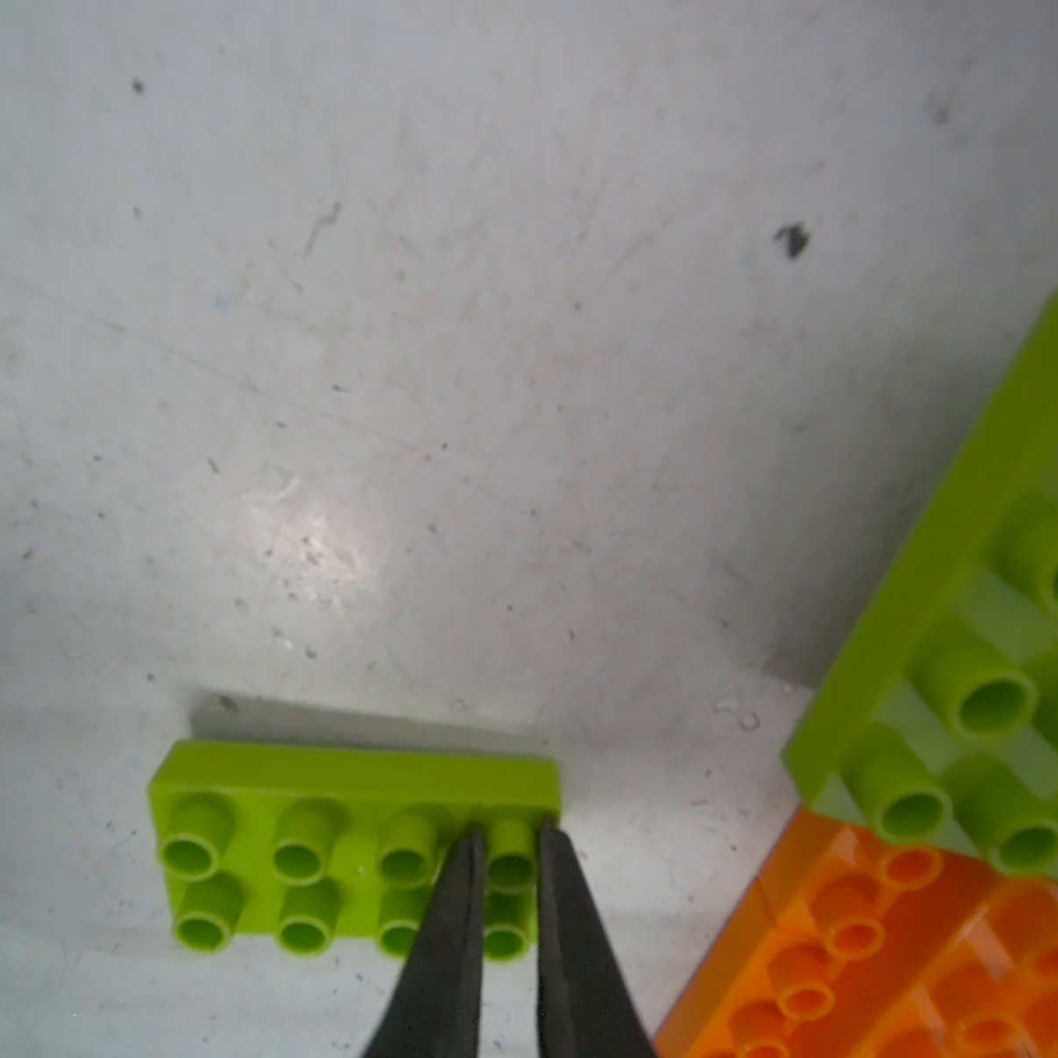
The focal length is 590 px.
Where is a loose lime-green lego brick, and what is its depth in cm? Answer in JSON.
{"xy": [346, 790], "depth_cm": 9.1}
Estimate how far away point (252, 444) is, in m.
0.082
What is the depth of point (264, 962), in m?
0.121
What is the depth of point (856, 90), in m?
0.066
